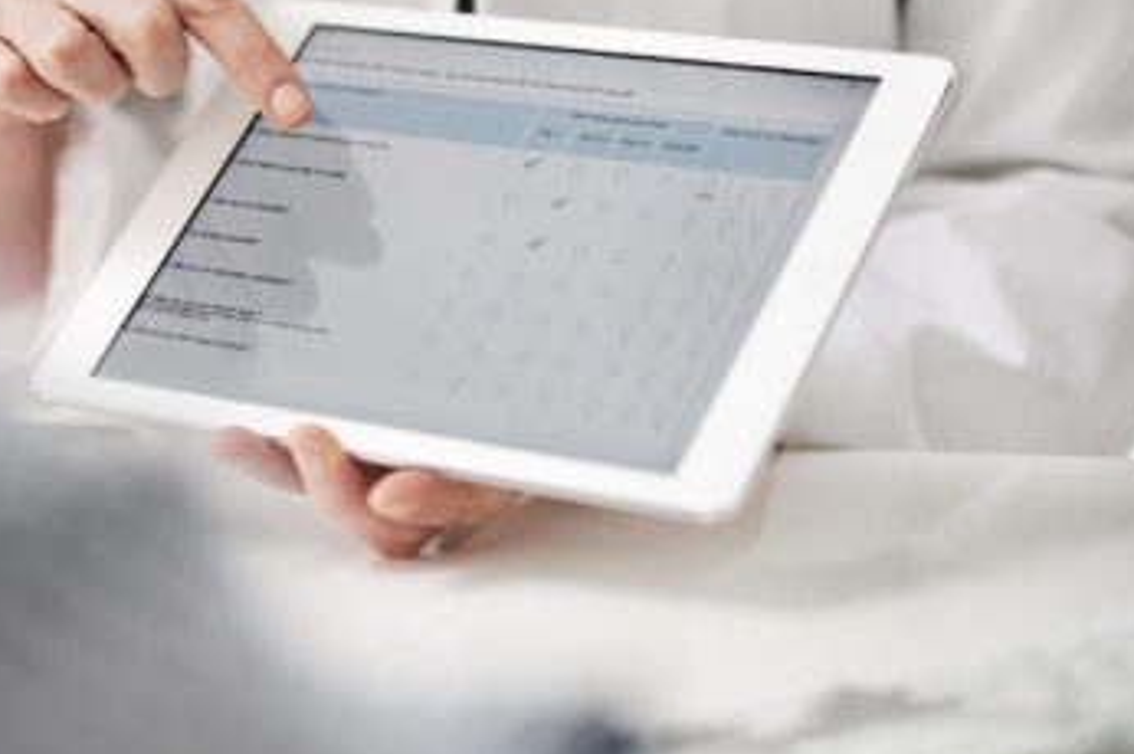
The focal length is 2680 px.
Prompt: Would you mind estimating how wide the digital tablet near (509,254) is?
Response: The true width of the digital tablet near (509,254) is 0.143m.

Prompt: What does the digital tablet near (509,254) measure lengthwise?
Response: Measured along its longest side, the digital tablet near (509,254) is about 0.250m.

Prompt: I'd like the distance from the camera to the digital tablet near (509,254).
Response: The digital tablet near (509,254) sits 0.797m from the camera.

